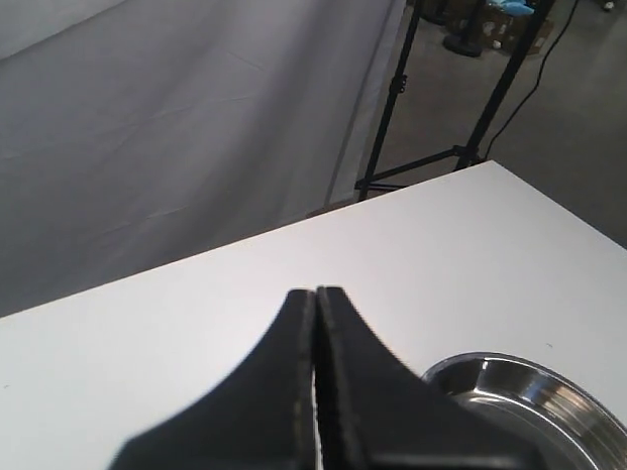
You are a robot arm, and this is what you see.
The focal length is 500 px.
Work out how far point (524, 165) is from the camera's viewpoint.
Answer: From the viewpoint of this photo, point (524, 165) is 261.4 cm away.
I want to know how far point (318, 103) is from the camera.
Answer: Measured from the camera, point (318, 103) is 122.2 cm away.
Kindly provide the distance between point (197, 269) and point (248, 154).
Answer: The direct distance between point (197, 269) and point (248, 154) works out to 66.4 cm.
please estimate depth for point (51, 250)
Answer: From the lens, point (51, 250) is about 101.1 cm away.
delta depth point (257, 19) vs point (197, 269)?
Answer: The range offset of point (257, 19) beyond point (197, 269) is 40.8 cm.
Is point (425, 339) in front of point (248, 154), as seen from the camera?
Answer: yes
